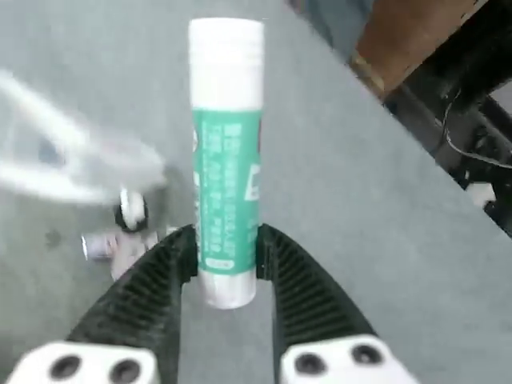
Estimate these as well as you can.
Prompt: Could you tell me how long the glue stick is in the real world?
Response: Estimated 9.4cm.

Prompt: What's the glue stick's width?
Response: About 2.1cm.

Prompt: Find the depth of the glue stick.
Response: Estimated at 11.3cm.

